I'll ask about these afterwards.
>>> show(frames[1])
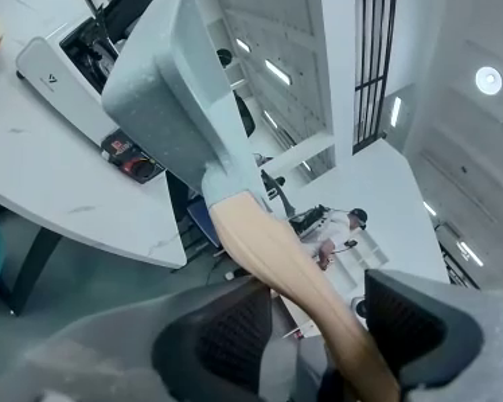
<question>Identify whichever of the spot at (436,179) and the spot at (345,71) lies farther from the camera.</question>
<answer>the spot at (436,179)</answer>
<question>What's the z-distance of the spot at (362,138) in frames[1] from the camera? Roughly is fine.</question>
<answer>3.8 meters</answer>
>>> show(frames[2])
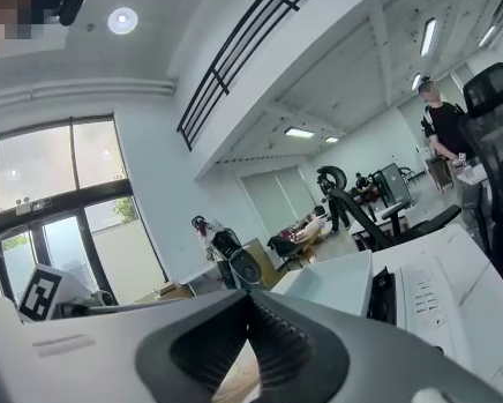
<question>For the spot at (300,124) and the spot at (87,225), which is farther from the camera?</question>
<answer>the spot at (300,124)</answer>
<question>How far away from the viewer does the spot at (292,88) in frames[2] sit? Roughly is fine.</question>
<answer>2.4 meters</answer>
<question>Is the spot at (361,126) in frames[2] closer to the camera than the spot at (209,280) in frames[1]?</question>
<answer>no</answer>
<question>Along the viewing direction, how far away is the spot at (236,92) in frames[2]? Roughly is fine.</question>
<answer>2.1 meters</answer>
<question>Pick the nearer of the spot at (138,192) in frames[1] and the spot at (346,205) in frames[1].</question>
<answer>the spot at (138,192) in frames[1]</answer>
